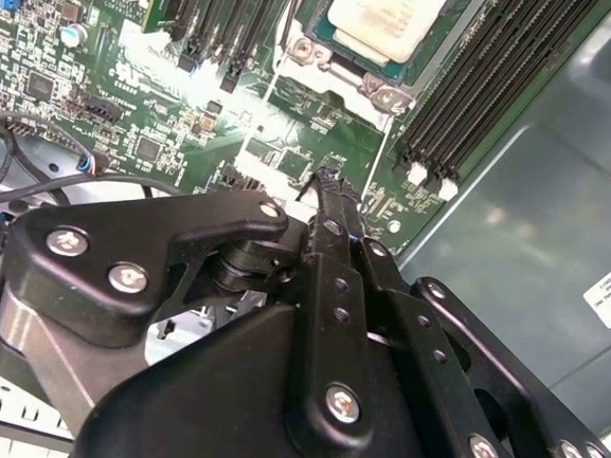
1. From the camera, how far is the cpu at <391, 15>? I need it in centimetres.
Around 18.1 centimeters
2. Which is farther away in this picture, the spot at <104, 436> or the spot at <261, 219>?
The spot at <261, 219>
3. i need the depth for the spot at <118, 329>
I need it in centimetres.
Around 6.6 centimeters
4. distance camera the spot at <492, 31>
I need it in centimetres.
Around 19.0 centimeters
